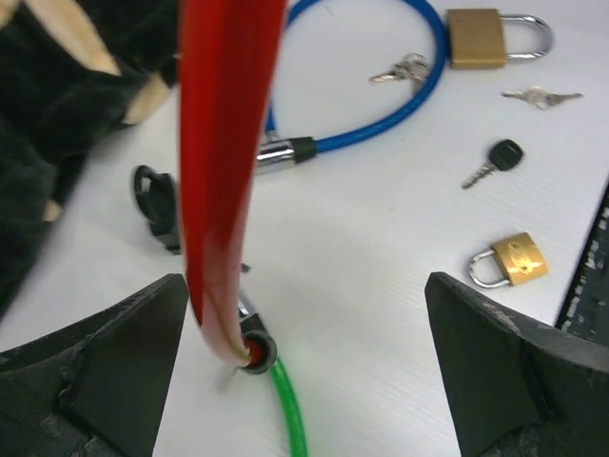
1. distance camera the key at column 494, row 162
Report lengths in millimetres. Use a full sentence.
The key at column 494, row 162 has a depth from the camera of 357mm.
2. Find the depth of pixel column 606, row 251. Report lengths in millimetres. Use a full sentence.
The estimated depth of pixel column 606, row 251 from the camera is 326mm.
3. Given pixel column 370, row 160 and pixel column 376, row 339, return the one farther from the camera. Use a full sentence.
Between pixel column 370, row 160 and pixel column 376, row 339, the object deeper in the scene is pixel column 370, row 160.
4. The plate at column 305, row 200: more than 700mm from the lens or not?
I don't see any plate in this image.
